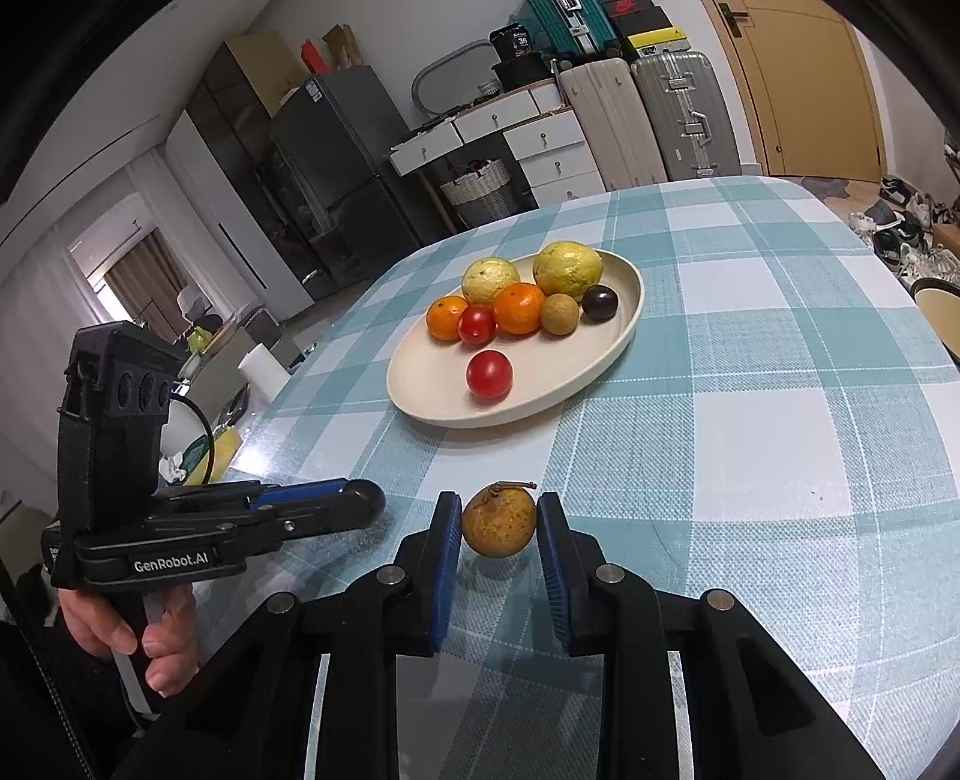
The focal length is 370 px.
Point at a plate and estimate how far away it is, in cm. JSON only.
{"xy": [428, 369], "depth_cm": 29.1}
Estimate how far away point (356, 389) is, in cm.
34.3
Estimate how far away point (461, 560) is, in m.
0.168
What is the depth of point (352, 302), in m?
2.319
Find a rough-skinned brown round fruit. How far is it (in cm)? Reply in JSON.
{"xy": [498, 524], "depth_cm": 10.9}
